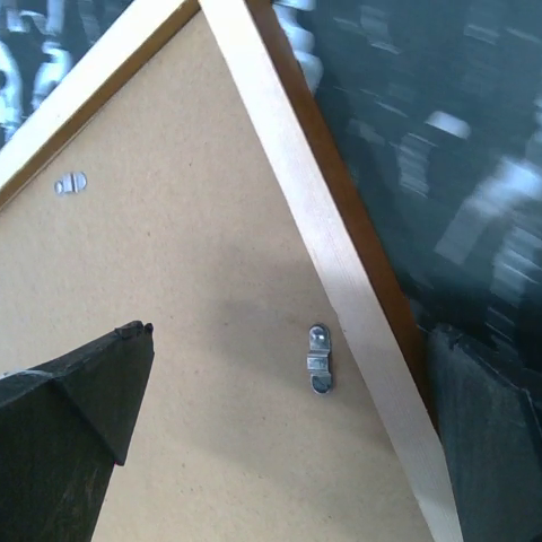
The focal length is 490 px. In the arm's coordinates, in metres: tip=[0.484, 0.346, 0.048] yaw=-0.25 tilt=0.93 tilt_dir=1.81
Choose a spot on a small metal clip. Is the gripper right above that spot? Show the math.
Small metal clip: at (318, 355)
Where the gripper would land: (316, 324)
Error right in the image ≈ 0.002 m
Error up in the image ≈ -0.010 m
Image right, in the arm's axes = (cos(yaw), sin(yaw)) = (cos(-0.25), sin(-0.25)) = (0.969, -0.247)
Image up, in the arm's axes = (-sin(yaw), cos(yaw)) = (0.247, 0.969)
Move = error right × image right + error up × image up = 0.002 × (0.969, -0.247) + (-0.010) × (0.247, 0.969) = (-0.001, -0.010) m
New position = tip + move = (0.484, 0.346) + (-0.001, -0.010) = (0.483, 0.336) m
Length of the move = √((-0.001)² + (-0.010)²) = 0.010 m
Lined up (within 0.02 m)? 0.010 < 0.02, so yes
